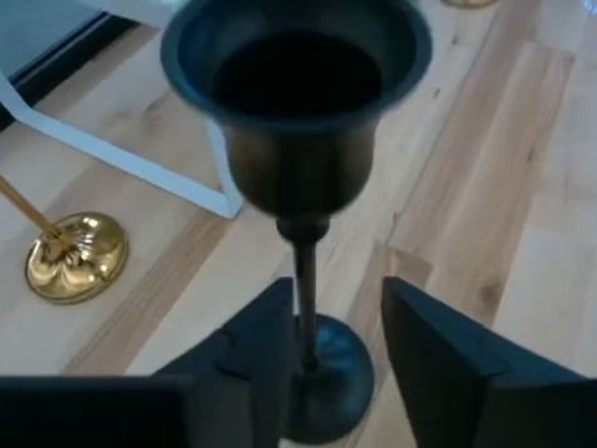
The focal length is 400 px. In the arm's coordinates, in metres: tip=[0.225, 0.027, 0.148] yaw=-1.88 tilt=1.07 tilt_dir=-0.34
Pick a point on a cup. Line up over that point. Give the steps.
Cup: pixel (295, 86)
Spot straight below the gripper: (341, 298)
Offset right in the image ≈ -0.015 m
Offset up in the image ≈ 0.006 m
Image right, in the arm's axes = (cos(yaw), sin(yaw)) = (cos(-1.88), sin(-1.88)) = (-0.304, -0.953)
Image up, in the arm's axes = (-sin(yaw), cos(yaw)) = (0.953, -0.304)
Move = offset right · image right + offset up · image up = -0.015 · (-0.304, -0.953) + 0.006 · (0.953, -0.304) = (0.010, 0.012) m
New position = tip + move = (0.225, 0.027) + (0.010, 0.012) = (0.235, 0.039) m
Length of the move = √(0.010² + 0.012²) = 0.016 m
Lined up already (within 0.02 m)? 0.016 < 0.02, so yes
